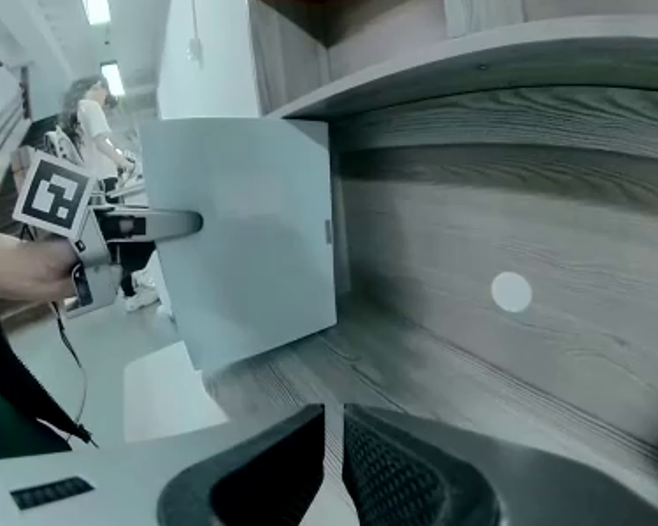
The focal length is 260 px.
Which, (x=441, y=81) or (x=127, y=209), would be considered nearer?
(x=441, y=81)

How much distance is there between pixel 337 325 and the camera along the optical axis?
45.0 centimetres

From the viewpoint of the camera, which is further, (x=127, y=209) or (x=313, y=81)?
(x=313, y=81)

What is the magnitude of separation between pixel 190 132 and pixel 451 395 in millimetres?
432

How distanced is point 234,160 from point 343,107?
0.147m

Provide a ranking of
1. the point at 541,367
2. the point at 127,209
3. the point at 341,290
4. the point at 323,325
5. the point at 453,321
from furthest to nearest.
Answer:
the point at 341,290
the point at 323,325
the point at 453,321
the point at 541,367
the point at 127,209

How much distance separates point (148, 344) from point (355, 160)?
136.9cm

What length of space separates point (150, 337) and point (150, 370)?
1.116 m

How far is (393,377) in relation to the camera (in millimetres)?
327

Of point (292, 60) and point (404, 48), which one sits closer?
point (404, 48)

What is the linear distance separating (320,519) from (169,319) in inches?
59.62

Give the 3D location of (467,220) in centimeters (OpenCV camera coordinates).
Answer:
(16.8, -5.3, 30.0)

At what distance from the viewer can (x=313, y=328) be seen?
1.364 ft

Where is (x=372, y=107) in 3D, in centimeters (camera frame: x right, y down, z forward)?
(5.7, -20.3, 32.0)

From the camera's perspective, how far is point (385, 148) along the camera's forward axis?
36.6 cm

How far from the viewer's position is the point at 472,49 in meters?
0.122

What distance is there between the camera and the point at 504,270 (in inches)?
10.93

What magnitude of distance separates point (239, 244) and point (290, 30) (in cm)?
34.7

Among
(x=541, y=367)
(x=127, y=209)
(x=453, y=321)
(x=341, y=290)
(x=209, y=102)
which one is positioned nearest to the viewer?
(x=127, y=209)

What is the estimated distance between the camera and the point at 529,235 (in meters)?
0.243

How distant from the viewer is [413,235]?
1.245 feet

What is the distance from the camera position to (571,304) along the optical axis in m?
0.218

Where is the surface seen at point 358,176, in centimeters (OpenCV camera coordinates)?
(4.9, -14.4, 43.0)
